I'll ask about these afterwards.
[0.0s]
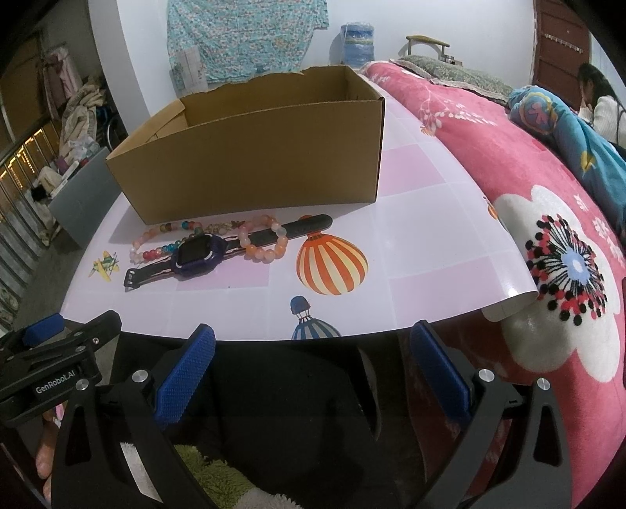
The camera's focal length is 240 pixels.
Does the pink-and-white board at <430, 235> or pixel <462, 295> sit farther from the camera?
pink-and-white board at <430, 235>
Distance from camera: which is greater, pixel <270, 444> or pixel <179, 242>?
pixel <179, 242>
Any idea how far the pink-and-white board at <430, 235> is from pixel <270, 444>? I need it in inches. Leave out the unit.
8.7
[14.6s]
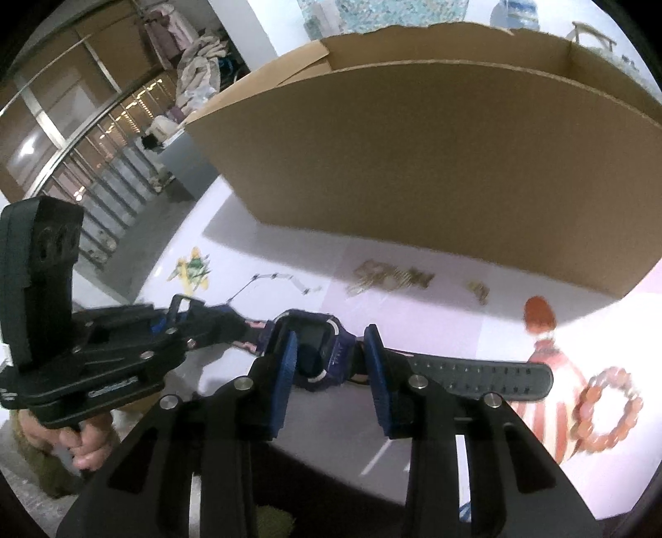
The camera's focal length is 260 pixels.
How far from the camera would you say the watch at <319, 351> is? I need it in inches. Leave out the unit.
4.6
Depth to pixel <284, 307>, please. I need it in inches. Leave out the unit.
6.2
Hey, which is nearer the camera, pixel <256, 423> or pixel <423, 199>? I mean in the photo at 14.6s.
pixel <256, 423>
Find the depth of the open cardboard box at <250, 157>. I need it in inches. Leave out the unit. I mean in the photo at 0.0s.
7.8
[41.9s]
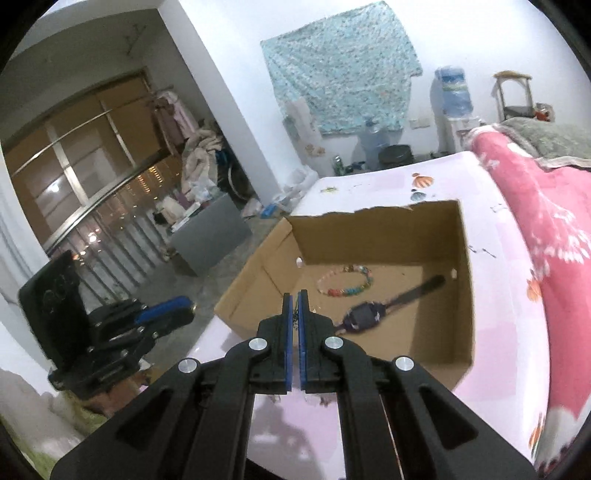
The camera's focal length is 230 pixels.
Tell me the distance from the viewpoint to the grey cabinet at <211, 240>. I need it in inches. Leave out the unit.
61.8
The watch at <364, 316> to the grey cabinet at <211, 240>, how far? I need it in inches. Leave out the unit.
57.5
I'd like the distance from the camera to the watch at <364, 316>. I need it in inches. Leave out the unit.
11.4
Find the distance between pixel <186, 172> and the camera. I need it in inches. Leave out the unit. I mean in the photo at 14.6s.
47.7
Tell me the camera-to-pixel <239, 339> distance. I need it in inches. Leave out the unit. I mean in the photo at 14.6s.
5.9
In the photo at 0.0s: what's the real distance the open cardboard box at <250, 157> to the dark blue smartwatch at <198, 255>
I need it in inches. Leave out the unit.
4.0
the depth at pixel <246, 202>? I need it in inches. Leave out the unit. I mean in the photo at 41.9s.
85.9
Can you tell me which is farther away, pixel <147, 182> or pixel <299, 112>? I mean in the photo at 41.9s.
pixel <147, 182>
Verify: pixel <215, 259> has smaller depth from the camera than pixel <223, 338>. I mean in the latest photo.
Nope.
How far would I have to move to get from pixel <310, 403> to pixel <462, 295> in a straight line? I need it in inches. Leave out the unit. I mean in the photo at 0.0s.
5.6
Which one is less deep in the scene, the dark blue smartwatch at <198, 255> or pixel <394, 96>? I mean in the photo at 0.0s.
dark blue smartwatch at <198, 255>
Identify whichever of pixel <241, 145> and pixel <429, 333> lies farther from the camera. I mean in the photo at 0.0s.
pixel <241, 145>
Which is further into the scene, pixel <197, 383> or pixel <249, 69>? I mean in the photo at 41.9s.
pixel <249, 69>
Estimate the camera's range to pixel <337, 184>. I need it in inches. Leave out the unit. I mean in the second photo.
4.9
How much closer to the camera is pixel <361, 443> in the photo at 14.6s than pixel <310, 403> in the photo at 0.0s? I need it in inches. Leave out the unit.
2.2
